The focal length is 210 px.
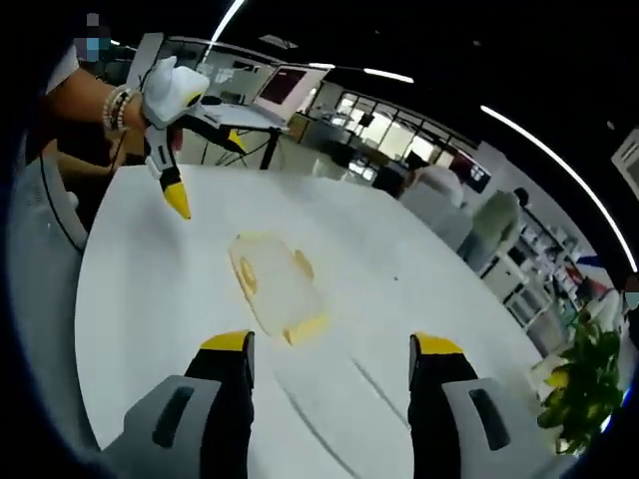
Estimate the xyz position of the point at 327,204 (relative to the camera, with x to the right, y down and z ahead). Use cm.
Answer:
(0.0, -11.6, 62.8)

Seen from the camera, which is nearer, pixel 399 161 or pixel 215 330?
pixel 215 330

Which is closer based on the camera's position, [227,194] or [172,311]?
[172,311]

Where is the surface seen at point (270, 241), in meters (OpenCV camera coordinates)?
(-0.105, -0.002, 0.376)

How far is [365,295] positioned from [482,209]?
7.620 ft

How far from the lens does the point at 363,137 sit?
5.540m

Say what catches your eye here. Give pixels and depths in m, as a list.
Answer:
- monitor (282, 87): 0.602 m
- container (274, 285): 0.302 m

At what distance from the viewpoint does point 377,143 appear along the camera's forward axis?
5506 mm

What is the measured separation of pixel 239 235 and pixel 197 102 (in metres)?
0.235

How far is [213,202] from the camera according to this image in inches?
15.39

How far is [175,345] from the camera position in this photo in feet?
0.540

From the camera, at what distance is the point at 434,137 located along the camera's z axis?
4719 mm

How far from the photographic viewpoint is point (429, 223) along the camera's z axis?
1.233 m

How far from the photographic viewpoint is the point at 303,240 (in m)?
0.426

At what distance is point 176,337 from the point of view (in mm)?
172

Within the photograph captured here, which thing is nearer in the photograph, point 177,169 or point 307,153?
point 177,169

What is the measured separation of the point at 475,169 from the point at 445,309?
3051mm

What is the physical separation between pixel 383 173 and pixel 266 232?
14.732 feet
